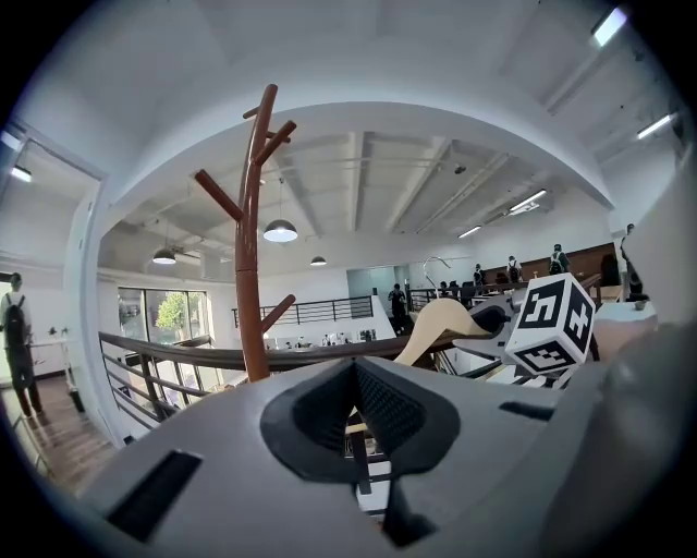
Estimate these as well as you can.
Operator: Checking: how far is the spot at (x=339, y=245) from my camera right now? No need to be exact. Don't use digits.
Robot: six hundred sixty-four centimetres
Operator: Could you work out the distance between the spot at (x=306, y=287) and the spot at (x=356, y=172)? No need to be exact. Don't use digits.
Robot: four hundred eighty-four centimetres
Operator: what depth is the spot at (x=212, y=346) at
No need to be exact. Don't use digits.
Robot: five hundred fifty centimetres
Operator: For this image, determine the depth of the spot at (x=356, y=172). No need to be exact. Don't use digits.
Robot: three hundred sixteen centimetres
